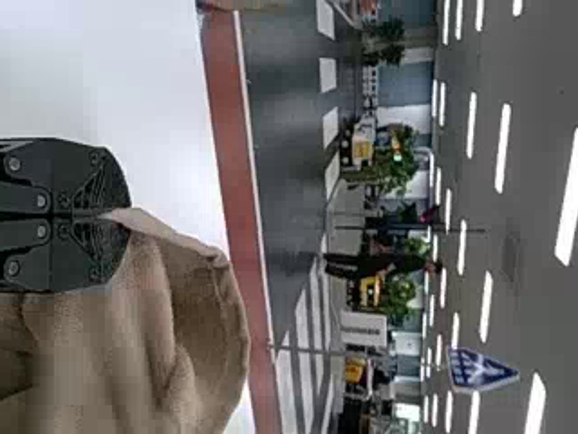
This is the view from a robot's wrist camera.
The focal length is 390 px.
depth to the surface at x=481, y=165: 760.9 cm
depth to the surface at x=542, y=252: 458.3 cm
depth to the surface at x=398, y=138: 1052.7 cm
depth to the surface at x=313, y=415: 597.1 cm
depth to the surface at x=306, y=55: 533.1 cm
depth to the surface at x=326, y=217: 692.4 cm
